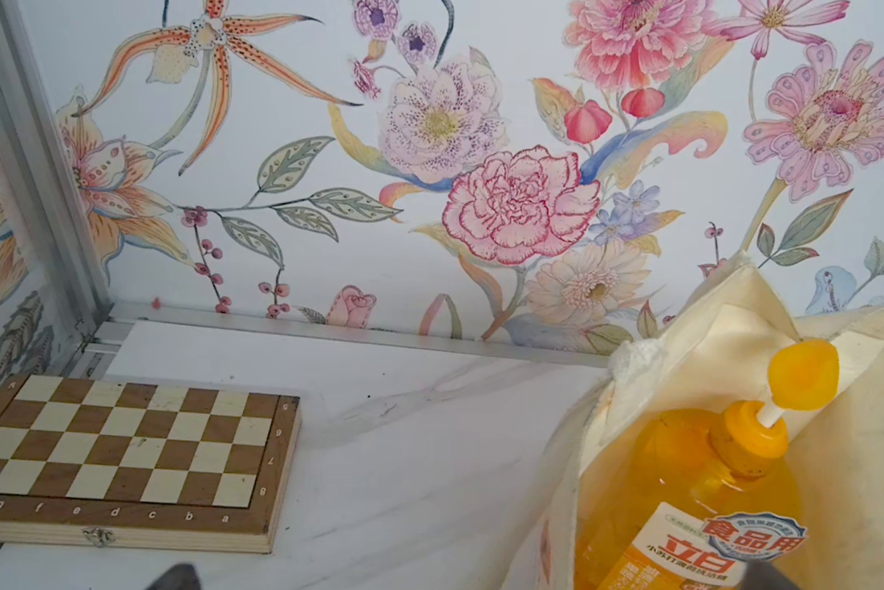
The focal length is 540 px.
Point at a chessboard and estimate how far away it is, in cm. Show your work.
Pixel: (82, 463)
Endpoints: (99, 546), (106, 381)
Span in pixels = √((106 − 99)² + (546 − 381)²) = 165 px
Physical span ≈ 12.9 cm
Distance from the camera = focal length × physical span / span in pixels = 540 × 12.9 / 165 = 42.2 cm
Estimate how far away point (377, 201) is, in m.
0.536
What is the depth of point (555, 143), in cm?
50.8
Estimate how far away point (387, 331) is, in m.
0.633
